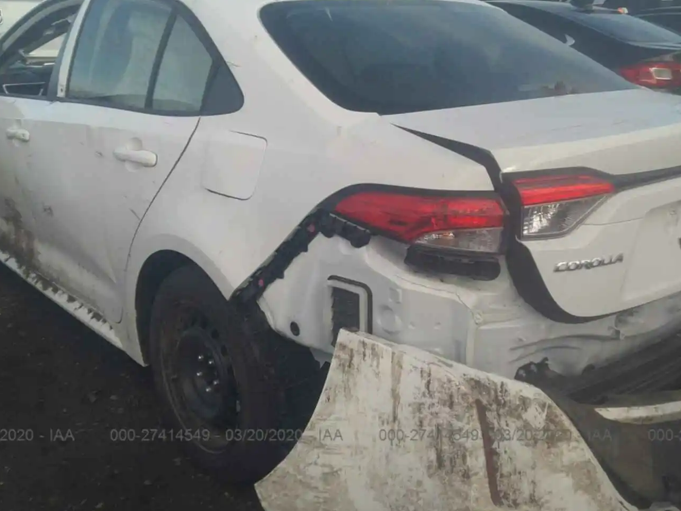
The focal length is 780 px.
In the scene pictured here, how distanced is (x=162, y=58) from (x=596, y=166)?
1592 millimetres

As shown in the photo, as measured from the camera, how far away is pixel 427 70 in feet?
8.02

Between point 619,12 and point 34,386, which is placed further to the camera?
point 619,12

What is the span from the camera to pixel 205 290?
2.47m

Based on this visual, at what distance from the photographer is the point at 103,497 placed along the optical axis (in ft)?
8.82

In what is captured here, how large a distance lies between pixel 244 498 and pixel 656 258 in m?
1.57

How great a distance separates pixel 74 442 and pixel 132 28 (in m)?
1.58

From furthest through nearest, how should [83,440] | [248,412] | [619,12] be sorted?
[619,12], [83,440], [248,412]

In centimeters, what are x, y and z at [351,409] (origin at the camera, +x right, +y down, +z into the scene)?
(3, 36, 184)

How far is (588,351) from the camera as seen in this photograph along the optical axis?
2082 millimetres

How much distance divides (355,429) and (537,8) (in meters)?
5.63

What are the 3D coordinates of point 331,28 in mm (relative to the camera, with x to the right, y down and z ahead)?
(-30, -742, 2548)

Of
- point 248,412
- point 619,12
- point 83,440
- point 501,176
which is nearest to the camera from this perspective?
point 501,176

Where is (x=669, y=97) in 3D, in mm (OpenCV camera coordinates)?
(1119, -538, 2604)

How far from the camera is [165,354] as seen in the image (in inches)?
110

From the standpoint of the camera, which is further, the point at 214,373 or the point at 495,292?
the point at 214,373

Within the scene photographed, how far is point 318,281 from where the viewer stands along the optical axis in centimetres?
206

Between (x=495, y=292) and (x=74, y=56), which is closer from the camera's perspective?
(x=495, y=292)

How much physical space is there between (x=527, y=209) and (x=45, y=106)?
235 centimetres

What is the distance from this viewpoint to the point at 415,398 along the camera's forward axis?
1736 millimetres

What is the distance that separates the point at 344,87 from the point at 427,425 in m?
1.04

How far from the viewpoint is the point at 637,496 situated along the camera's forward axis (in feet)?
5.93

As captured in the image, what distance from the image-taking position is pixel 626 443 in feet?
6.12
